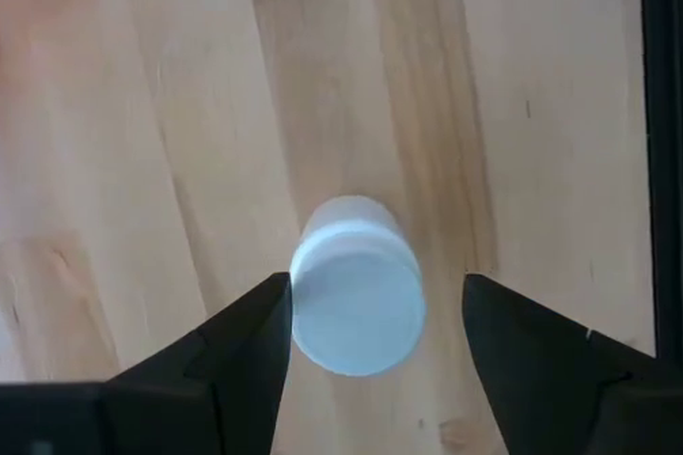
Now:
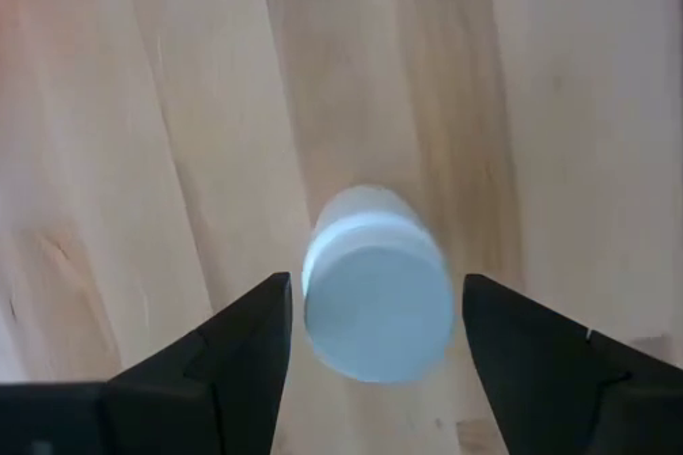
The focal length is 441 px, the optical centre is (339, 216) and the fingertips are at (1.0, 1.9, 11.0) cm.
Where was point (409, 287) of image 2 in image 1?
[386, 290]
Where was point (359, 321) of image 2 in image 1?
[340, 321]
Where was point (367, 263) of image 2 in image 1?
[349, 266]
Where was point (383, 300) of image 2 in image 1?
[363, 303]
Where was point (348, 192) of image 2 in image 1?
[334, 201]
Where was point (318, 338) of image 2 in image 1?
[304, 335]
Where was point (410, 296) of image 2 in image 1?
[387, 299]
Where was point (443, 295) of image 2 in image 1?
[415, 297]
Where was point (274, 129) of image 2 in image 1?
[266, 145]
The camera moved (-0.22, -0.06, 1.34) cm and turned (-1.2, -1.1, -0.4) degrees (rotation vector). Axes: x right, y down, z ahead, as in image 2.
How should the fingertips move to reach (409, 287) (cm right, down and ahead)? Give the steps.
Same point in image 1: (386, 290)
Lens distortion: small
Without the rotation = (386, 290) rotated by (1.2, 1.1, 0.4) degrees = (394, 281)
Shift in x = 394 - 409 = -15 px
Pixels from centre = 394 - 339 = 55 px
Depth = (focal length * move right - pixels from centre * move ahead) / shift = (441 * (-0.22) - 55 * 1.34) / (-15) = (-97.02 - 73.7) / (-15) = -170.72 / (-15) = 11.4 cm
Right of the camera = (x - centre x) * depth / focal length = (409 - 339) * 11.4 / 441 = 1.8 cm
Down from the camera = (y - centre y) * depth / focal length = (287 - 216) * 11.4 / 441 = 1.8 cm
Offset = (right, down, depth) - fingertips = (1.8, 1.8, 11.4) - (1.0, 1.9, 11.0) = (0.8, -0.1, 0.4) cm
Between the fingers? yes
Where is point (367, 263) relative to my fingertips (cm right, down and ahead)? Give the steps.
Same point in image 1: (349, 266)
Lens distortion: small
Without the rotation = (349, 266) rotated by (1.2, 1.1, 0.4) degrees = (357, 257)
Shift in x = 357 - 367 = -10 px
Pixels from centre = 357 - 339 = 18 px
Depth = (focal length * move right - pixels from centre * move ahead) / shift = (441 * (-0.22) - 18 * 1.34) / (-10) = (-97.02 - 24.12) / (-10) = -121.14 / (-10) = 12.1 cm
Right of the camera = (x - centre x) * depth / focal length = (367 - 339) * 12.1 / 441 = 0.8 cm
Down from the camera = (y - centre y) * depth / focal length = (263 - 216) * 12.1 / 441 = 1.3 cm
Offset = (right, down, depth) - fingertips = (0.8, 1.3, 12.1) - (1.0, 1.9, 11.0) = (-0.2, -0.6, 1.1) cm
Between the fingers? maybe
